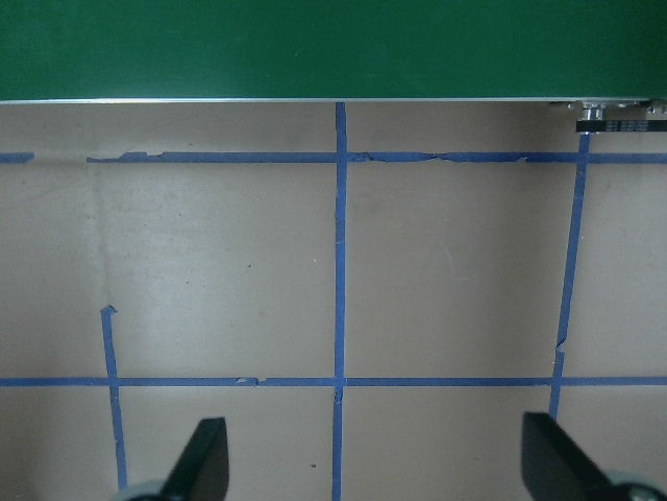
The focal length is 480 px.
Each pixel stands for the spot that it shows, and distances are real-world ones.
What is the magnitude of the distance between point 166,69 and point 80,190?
0.172m

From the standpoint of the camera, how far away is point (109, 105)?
46.0 cm

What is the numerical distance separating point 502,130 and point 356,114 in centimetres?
14.3

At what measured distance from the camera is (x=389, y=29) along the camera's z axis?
0.383m

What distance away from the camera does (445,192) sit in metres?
0.481

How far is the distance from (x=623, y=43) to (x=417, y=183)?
20.4cm

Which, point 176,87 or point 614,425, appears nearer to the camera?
point 176,87

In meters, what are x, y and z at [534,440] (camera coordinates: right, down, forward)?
(0.055, 0.054, 0.136)

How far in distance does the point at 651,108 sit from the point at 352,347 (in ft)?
1.156

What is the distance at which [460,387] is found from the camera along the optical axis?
0.528m

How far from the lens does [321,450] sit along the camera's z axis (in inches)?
21.44

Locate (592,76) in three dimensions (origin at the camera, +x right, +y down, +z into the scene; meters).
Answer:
(0.207, -0.140, 0.390)

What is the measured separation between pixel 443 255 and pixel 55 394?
446 mm

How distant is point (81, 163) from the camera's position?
0.472 metres

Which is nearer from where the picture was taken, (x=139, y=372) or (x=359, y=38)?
(x=359, y=38)

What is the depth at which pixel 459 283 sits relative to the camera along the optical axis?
19.76 inches

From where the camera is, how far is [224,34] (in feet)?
1.251

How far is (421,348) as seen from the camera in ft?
1.699

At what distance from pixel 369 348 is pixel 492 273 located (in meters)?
0.151

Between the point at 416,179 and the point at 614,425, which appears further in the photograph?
the point at 614,425

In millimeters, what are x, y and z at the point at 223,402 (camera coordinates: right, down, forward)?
(-126, 168, 530)

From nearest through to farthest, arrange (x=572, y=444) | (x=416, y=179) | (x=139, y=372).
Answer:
1. (x=572, y=444)
2. (x=416, y=179)
3. (x=139, y=372)

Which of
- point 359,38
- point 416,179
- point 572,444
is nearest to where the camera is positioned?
point 572,444
